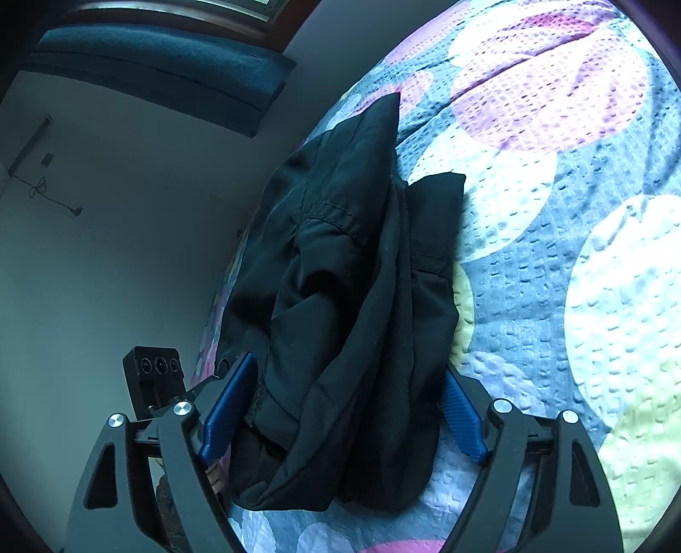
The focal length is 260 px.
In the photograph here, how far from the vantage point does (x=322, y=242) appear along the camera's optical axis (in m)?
0.119

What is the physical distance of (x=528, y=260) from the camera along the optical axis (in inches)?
4.01

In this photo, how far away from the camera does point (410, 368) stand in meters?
0.104

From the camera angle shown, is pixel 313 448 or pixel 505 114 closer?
pixel 313 448

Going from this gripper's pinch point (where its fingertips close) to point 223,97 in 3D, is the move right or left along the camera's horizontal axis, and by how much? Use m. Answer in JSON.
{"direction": "left", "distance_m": 0.298}

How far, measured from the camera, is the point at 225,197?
3.702 feet

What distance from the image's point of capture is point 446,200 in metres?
0.137

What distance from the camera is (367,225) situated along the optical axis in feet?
0.401

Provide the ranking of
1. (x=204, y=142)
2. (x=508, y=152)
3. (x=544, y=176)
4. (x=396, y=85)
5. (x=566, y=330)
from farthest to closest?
(x=204, y=142) > (x=396, y=85) > (x=508, y=152) > (x=544, y=176) > (x=566, y=330)

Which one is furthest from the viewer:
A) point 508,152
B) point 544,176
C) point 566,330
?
point 508,152

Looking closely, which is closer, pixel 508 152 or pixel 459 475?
pixel 459 475

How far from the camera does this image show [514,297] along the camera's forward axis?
0.339ft

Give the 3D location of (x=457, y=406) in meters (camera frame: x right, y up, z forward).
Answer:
(0.042, -0.046, 0.085)

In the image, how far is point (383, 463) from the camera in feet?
0.302

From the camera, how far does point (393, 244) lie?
12.0cm

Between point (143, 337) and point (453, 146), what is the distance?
1294 mm

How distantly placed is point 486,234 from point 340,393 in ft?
0.359

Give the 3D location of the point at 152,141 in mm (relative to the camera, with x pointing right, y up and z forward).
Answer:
(-851, 630, 811)

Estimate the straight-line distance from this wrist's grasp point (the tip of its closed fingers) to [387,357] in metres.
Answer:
0.030

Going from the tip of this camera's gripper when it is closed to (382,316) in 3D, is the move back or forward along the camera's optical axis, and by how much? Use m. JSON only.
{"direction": "back", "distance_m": 0.024}

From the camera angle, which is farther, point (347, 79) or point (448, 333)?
point (347, 79)

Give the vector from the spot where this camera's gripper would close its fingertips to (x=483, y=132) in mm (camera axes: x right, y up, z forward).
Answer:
(97, 143, 15)

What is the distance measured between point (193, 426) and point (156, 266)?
1.244 m

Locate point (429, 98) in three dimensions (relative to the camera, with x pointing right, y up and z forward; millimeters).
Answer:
(82, 177, 198)

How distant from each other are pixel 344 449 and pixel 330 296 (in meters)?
0.066

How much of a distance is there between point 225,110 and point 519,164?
26.66 inches

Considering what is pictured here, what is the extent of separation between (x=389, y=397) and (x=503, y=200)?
0.388 ft
